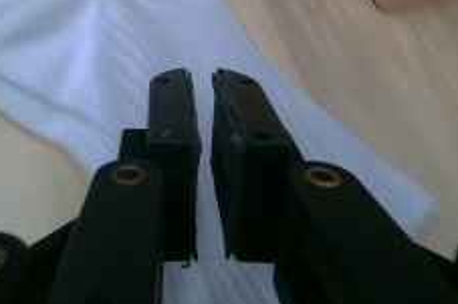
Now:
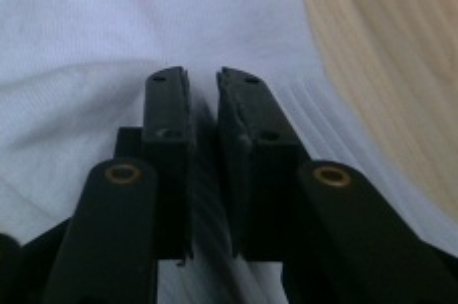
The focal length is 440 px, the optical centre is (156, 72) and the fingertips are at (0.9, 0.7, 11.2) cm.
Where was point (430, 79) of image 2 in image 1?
[300, 11]
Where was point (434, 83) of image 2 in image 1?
[302, 14]
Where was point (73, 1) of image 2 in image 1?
out of view
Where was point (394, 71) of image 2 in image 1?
[274, 7]
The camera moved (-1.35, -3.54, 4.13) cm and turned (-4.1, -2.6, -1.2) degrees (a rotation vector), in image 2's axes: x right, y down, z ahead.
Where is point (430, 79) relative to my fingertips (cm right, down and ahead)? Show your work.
Match in image 1: (300, 11)
Lens distortion: small
Without the rotation = (300, 11) rotated by (4.1, 2.6, 1.2) degrees = (326, -19)
Parallax in x = 326 − 430 = -104 px
Pixels from centre = 326 − 156 = 170 px
Depth = (focal length × move right − pixels from centre × move ahead) / parallax = (440 × (-1.35) − 170 × 4.13) / (-104) = (-594 − 702.1) / (-104) = -1296.1 / (-104) = 12.5 cm
Right of the camera = (x − centre x) × depth / focal length = (430 − 156) × 12.5 / 440 = 7.8 cm
Down from the camera = (y − centre y) × depth / focal length = (79 − 72) × 12.5 / 440 = 0.2 cm
From the fingertips = (right, down, depth) − fingertips = (7.8, 0.2, 12.5) − (0.9, 0.7, 11.2) = (6.9, -0.5, 1.3) cm
Would closing now pinch that exact spot? no
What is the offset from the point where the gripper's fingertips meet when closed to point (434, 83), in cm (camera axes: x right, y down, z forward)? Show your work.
Match in image 1: (302, 14)
Lens distortion: small
Without the rotation = (302, 14) rotated by (4.1, 2.6, 1.2) degrees = (328, -16)
Parallax in x = 328 − 434 = -106 px
Pixels from centre = 328 − 156 = 172 px
Depth = (focal length × move right − pixels from centre × move ahead) / parallax = (440 × (-1.35) − 172 × 4.13) / (-106) = (-594 − 710.36) / (-106) = -1304.36 / (-106) = 12.3 cm
Right of the camera = (x − centre x) × depth / focal length = (434 − 156) × 12.3 / 440 = 7.8 cm
Down from the camera = (y − centre y) × depth / focal length = (83 − 72) × 12.3 / 440 = 0.3 cm
From the fingertips = (right, down, depth) − fingertips = (7.8, 0.3, 12.3) − (0.9, 0.7, 11.2) = (6.9, -0.4, 1.1) cm
Would closing now pinch that exact spot? no
